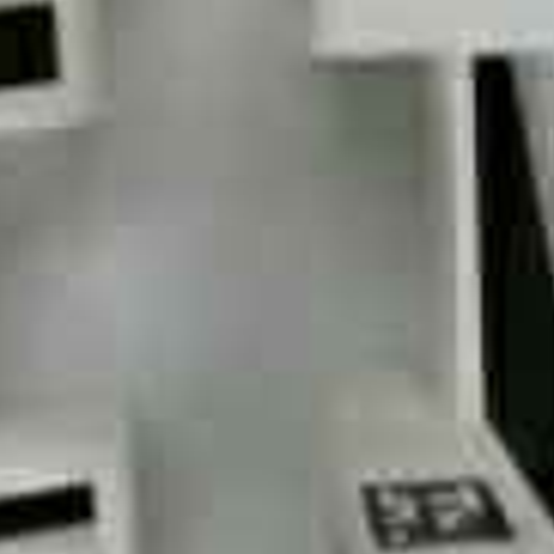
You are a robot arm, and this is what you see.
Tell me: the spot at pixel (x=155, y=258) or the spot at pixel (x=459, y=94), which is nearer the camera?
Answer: Of the spot at pixel (x=155, y=258) and the spot at pixel (x=459, y=94), the lower depth value goes to the spot at pixel (x=459, y=94).
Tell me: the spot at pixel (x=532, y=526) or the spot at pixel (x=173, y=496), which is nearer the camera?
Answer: Of the spot at pixel (x=532, y=526) and the spot at pixel (x=173, y=496), the lower depth value goes to the spot at pixel (x=532, y=526).
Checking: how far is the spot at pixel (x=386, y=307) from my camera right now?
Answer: Looking through the camera, the spot at pixel (x=386, y=307) is about 194 mm away.
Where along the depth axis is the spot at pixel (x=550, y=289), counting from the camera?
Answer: The scene depth at the spot at pixel (x=550, y=289) is 198 mm.
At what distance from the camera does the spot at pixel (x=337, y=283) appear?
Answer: The camera is separated from the spot at pixel (x=337, y=283) by 194 mm.
